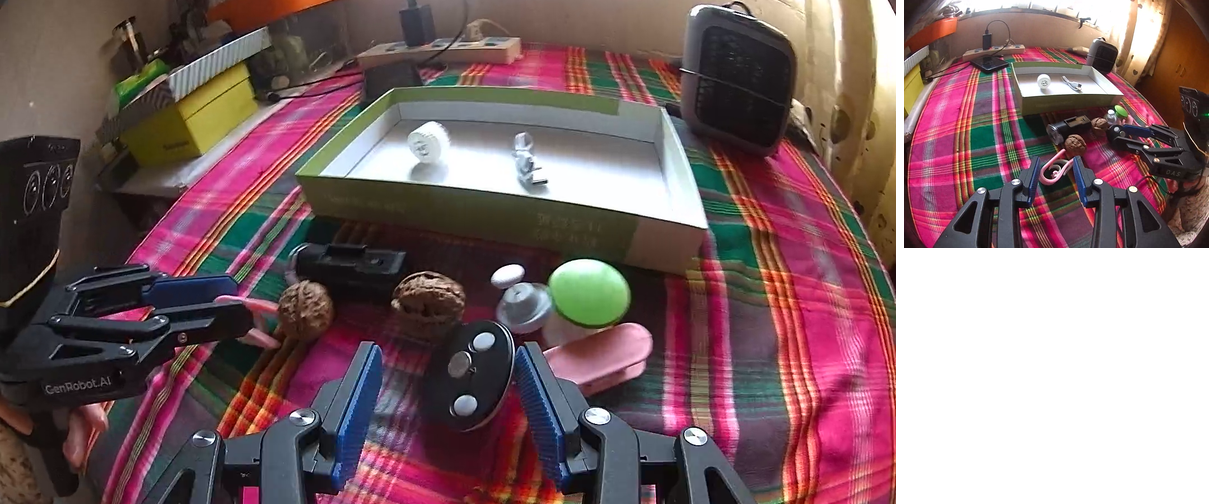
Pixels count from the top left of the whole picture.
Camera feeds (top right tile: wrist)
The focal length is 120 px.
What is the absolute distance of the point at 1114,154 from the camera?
0.171 metres

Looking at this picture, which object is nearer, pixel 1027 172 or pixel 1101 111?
pixel 1027 172

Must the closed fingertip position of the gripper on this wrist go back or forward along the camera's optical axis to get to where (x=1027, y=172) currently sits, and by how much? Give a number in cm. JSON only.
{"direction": "back", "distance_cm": 4.1}

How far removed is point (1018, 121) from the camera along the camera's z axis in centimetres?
16.9

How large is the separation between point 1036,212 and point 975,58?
18.19 inches

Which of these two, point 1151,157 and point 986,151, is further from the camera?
point 986,151

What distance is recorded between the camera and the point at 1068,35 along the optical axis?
20.06 inches

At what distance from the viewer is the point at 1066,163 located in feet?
0.431

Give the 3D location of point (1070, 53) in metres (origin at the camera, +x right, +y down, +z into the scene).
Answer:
(0.071, -0.391, 0.515)

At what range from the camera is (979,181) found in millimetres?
103

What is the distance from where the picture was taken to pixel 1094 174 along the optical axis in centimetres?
8.6

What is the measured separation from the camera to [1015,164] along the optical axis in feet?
0.422

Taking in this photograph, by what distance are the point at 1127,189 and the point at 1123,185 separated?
9.8cm

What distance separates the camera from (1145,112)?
1.019ft

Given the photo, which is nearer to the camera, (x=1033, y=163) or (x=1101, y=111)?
(x=1033, y=163)

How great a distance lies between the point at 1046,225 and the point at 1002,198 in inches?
2.77

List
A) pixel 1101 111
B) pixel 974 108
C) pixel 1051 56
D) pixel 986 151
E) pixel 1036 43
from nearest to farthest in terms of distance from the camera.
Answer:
pixel 986 151 → pixel 974 108 → pixel 1101 111 → pixel 1051 56 → pixel 1036 43

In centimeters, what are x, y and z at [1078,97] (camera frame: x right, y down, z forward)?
(3.7, -5.4, 19.2)

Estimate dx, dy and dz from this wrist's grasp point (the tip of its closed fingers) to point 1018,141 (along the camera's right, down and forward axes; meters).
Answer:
(-0.050, -0.019, 0.019)

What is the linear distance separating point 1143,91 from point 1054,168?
1.172m

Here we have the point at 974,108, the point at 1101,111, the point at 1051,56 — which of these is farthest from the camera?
the point at 1051,56

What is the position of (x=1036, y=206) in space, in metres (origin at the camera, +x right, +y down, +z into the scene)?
(-0.021, 0.081, 0.104)

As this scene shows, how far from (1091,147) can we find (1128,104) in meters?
0.234

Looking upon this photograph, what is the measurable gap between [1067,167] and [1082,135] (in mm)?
68

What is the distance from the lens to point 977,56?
295mm

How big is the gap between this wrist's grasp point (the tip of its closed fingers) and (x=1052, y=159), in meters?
0.005

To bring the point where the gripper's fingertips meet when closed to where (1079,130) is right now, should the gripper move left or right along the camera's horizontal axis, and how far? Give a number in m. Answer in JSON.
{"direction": "right", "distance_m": 0.033}
